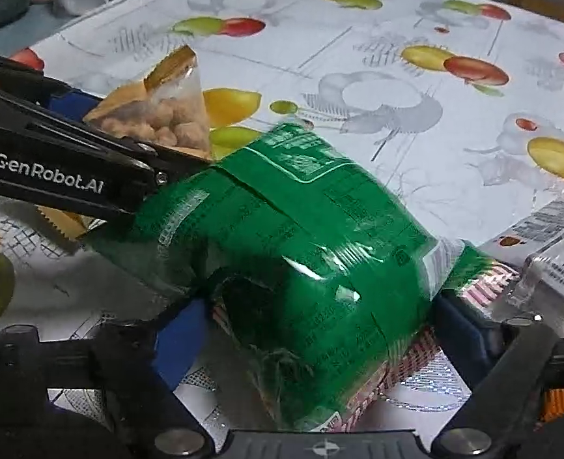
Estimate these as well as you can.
From where the camera stands, is point [97, 370] or point [415, 340] closer? Use a full sentence. Answer: Between point [97, 370] and point [415, 340], the one that comes first in depth is point [97, 370].
What's the straight distance from point [286, 47] over to point [415, 340]? Use a full sentence. Answer: A string stretched from point [286, 47] to point [415, 340] would measure 346 mm.
Between point [499, 214] and point [297, 334], which is further from where the shot was taken? Use a full sentence. Answer: When point [297, 334] and point [499, 214] are compared by camera distance, the farther is point [499, 214].
Estimate the true distance between point [499, 214] and point [253, 308]. Use a full sentence. Answer: The distance separating point [499, 214] and point [253, 308] is roughly 190 mm.
depth of point [286, 47] relative to point [253, 308], how much more
Use a full sentence. Answer: The depth gap between point [253, 308] and the farther point [286, 47] is 291 mm.
